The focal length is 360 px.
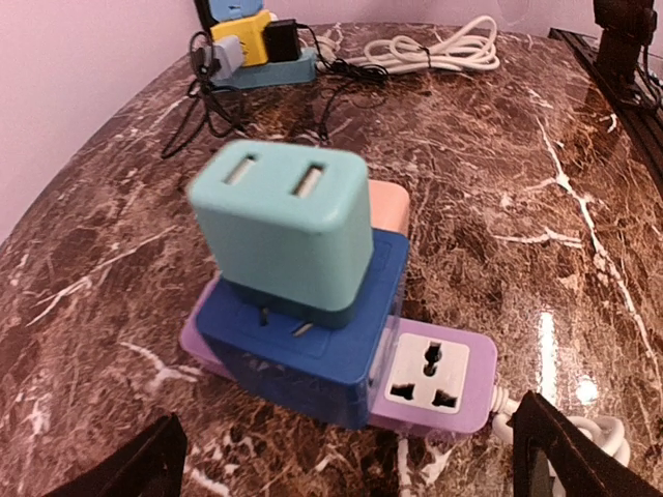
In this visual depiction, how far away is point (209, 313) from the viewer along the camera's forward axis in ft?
0.363

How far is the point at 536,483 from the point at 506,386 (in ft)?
0.319

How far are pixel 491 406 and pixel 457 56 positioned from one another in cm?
40.9

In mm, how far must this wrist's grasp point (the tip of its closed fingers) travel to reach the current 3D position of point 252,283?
50

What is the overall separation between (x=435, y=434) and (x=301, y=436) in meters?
0.068

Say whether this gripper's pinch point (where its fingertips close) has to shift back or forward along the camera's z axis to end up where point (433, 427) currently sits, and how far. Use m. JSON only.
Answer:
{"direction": "forward", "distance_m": 0.041}

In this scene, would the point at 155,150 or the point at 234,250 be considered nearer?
the point at 234,250

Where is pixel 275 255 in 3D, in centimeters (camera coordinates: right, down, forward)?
(-1.1, 0.1, 8.1)

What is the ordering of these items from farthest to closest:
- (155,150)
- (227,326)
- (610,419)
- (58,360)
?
1. (155,150)
2. (58,360)
3. (610,419)
4. (227,326)

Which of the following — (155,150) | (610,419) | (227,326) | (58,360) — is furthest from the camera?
(155,150)

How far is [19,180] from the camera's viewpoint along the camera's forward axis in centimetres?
35.9

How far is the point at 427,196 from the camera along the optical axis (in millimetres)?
257

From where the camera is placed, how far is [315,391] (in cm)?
10.7

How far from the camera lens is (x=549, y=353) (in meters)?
0.169

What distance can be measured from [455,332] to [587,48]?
589 millimetres

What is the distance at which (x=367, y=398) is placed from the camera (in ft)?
0.356

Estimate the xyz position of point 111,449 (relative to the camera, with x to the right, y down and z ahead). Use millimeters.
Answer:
(-129, 122, 166)

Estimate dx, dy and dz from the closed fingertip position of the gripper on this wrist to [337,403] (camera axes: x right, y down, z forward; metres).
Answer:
(0.002, -0.004, 0.016)

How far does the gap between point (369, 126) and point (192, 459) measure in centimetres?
30.6

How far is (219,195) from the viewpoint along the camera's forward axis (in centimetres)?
7.7

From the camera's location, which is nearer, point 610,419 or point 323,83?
point 610,419

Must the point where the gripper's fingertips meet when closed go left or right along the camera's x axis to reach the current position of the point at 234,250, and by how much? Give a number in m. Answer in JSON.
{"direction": "left", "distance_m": 0.024}

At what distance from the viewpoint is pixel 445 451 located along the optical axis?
0.490 ft

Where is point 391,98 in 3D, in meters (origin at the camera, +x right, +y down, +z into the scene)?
(0.073, -0.162, 0.354)

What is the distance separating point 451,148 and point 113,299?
30.5 centimetres

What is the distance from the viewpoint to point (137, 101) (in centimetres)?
48.1
